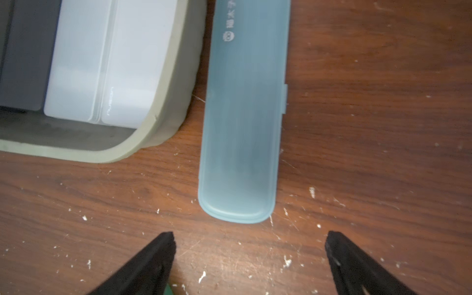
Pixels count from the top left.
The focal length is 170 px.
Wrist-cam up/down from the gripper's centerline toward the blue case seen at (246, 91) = up
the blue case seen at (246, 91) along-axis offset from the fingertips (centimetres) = 9
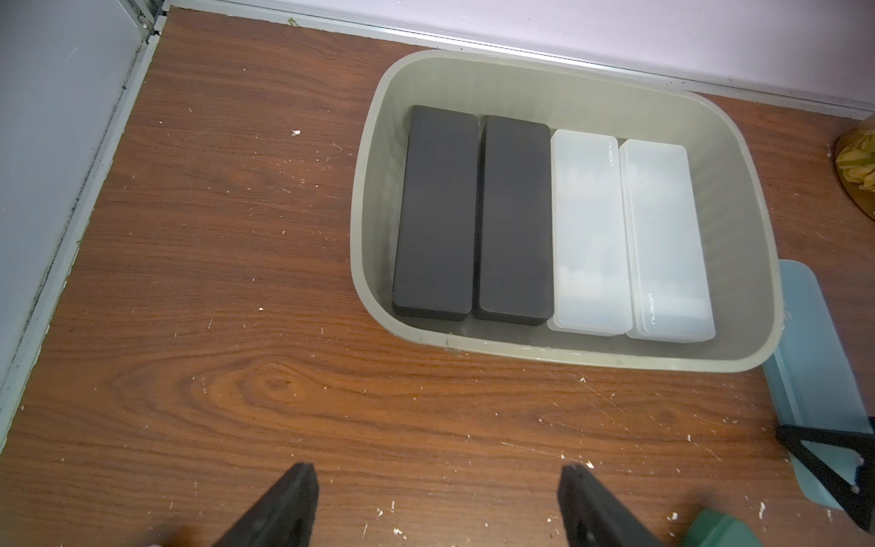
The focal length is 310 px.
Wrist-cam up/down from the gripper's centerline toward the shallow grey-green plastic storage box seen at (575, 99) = up
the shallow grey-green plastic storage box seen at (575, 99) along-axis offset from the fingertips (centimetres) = 30
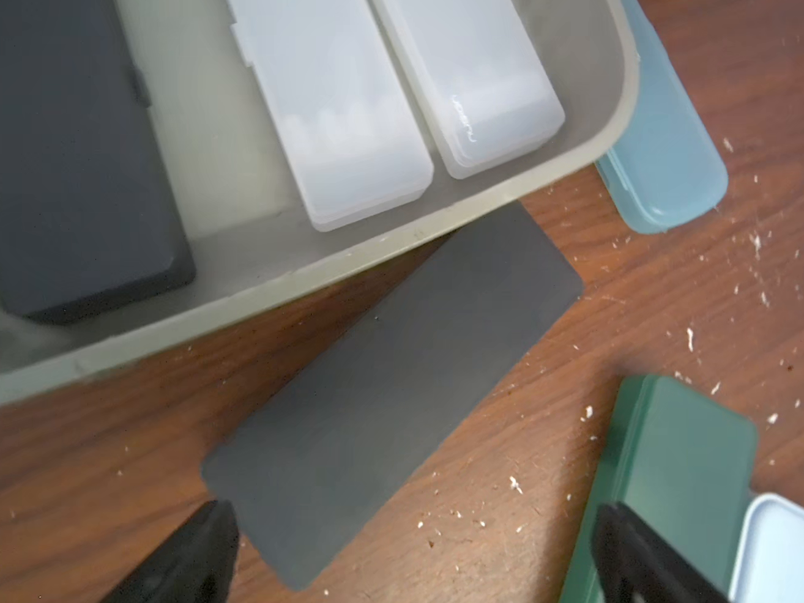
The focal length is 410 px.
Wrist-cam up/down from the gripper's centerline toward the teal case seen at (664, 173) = up
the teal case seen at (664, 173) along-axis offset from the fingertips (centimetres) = 19
